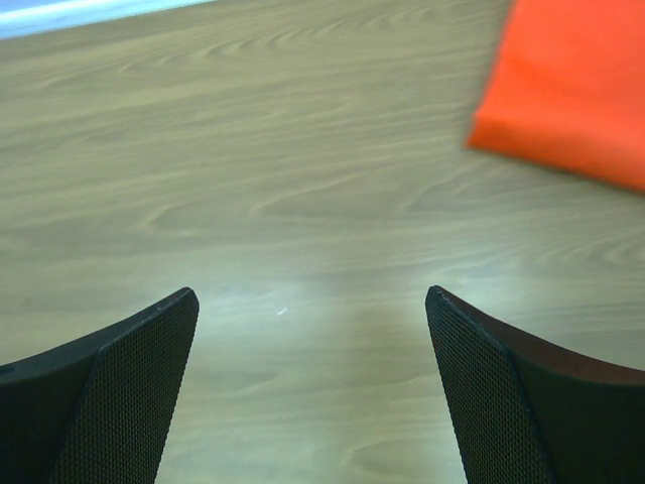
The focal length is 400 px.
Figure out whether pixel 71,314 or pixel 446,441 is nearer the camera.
It looks like pixel 446,441 is nearer.
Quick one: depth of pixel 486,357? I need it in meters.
Close to 0.095 m.
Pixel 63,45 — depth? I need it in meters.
Around 0.434 m.
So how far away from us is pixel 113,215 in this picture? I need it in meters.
Around 0.387 m.
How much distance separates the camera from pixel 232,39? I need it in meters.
0.396 m or so.
